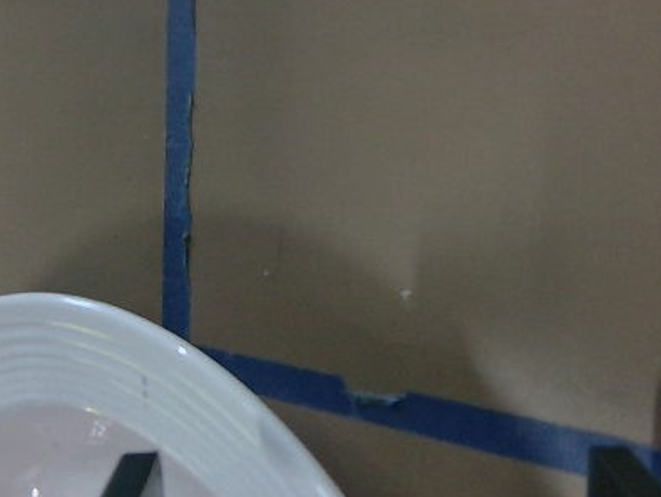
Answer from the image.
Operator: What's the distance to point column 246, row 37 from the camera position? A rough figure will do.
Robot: 20 centimetres
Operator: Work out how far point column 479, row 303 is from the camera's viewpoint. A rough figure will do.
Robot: 17 centimetres
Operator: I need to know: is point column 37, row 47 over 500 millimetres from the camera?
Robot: no
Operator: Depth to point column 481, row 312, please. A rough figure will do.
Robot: 18 centimetres
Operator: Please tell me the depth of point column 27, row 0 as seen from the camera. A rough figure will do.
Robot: 24 centimetres
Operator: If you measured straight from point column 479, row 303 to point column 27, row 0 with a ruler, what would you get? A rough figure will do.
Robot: 17 centimetres
